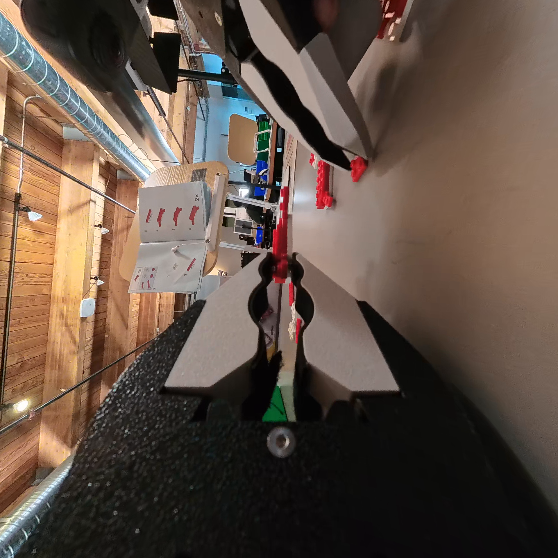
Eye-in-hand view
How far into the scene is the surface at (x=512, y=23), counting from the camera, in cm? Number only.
7
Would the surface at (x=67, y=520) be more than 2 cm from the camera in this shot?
yes
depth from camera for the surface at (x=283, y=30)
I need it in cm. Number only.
11
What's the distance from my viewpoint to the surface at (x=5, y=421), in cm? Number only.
257
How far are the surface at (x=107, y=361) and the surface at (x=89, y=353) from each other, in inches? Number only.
19
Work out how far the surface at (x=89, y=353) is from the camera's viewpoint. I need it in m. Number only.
3.89
